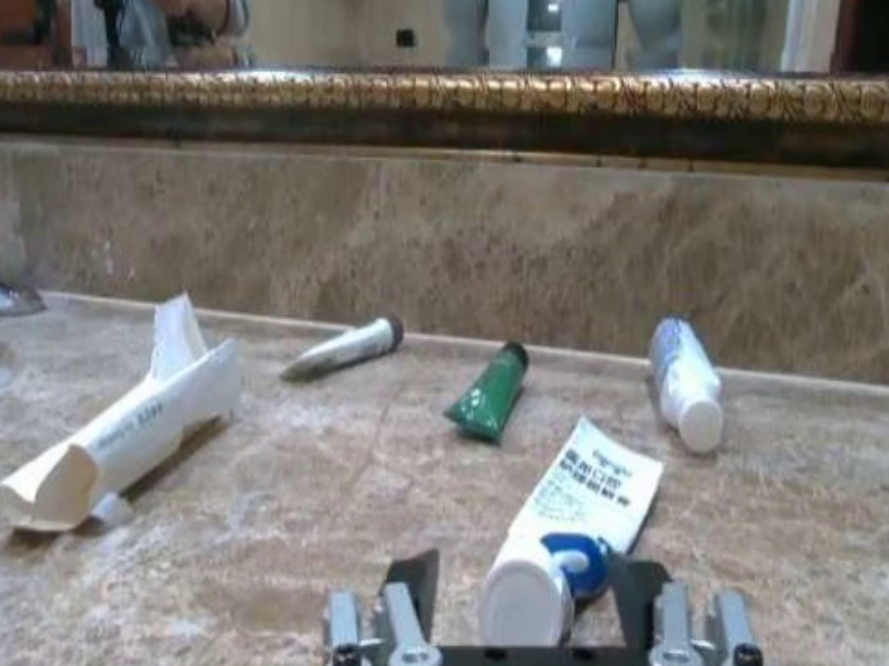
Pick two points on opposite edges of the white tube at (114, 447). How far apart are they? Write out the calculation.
True size ≈ 14.0 cm
Opposite edges: (41, 529), (205, 348)
Apparent size = sqrt((205 - 41)^2 + (529 - 348)^2) = 244 px
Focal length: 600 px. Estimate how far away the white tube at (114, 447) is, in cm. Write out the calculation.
Distance from the camera = focal length * true size / apparent size = 600 * 14.0 / 244 = 34.4 cm
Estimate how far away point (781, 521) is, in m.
0.301
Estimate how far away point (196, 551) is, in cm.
26.4
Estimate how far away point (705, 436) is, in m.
0.357
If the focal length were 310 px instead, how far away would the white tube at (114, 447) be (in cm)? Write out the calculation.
Distance from the camera = focal length * true size / apparent size = 310 * 14.0 / 244 = 17.8 cm
